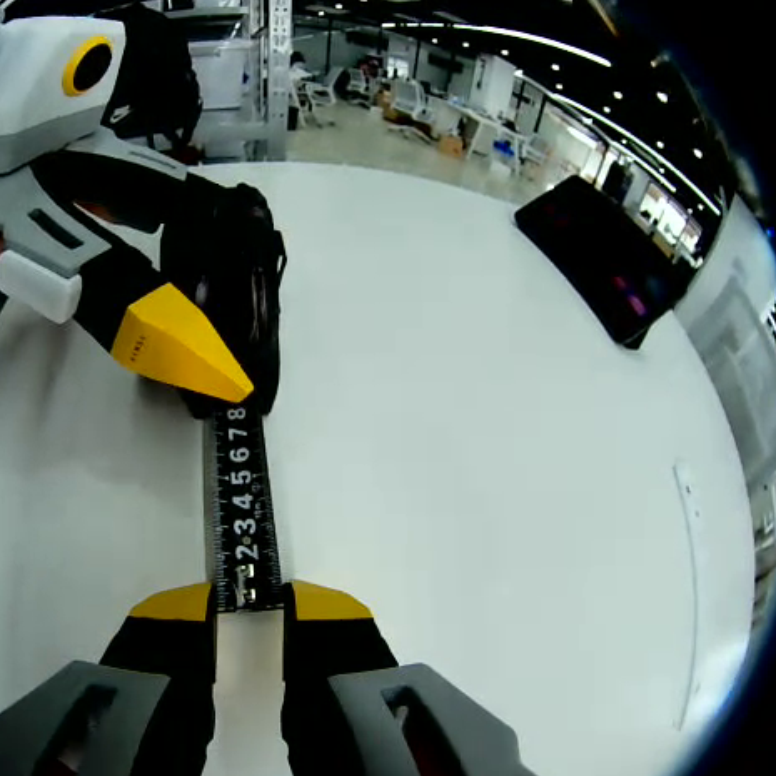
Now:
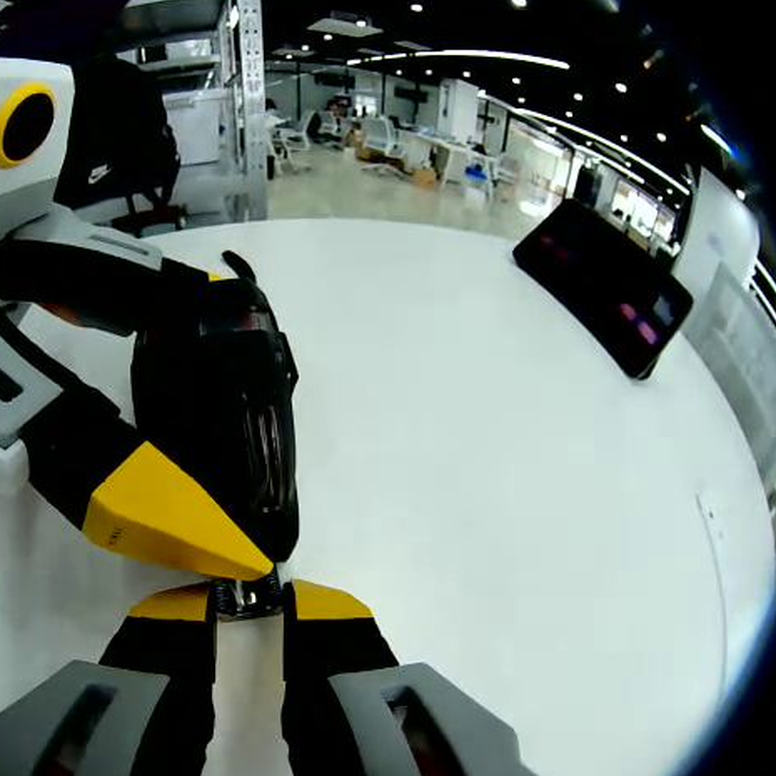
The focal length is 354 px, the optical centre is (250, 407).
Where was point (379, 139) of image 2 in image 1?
[408, 102]
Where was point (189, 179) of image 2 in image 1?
[210, 123]
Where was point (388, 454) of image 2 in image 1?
[370, 354]
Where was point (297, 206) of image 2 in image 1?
[318, 158]
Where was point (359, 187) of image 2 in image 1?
[383, 147]
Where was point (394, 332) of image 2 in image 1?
[388, 262]
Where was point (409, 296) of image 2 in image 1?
[407, 236]
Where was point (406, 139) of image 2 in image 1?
[435, 105]
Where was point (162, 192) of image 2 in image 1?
[183, 133]
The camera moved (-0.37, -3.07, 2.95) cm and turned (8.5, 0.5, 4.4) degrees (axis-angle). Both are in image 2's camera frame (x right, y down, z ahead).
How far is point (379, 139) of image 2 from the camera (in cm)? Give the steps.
Match in image 1: (408, 102)
Lens distortion: too large to triangulate
Depth ≈ 311.8 cm
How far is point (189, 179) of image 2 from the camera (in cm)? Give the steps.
Match in image 1: (210, 123)
Lens distortion: too large to triangulate
Depth ≈ 87.6 cm
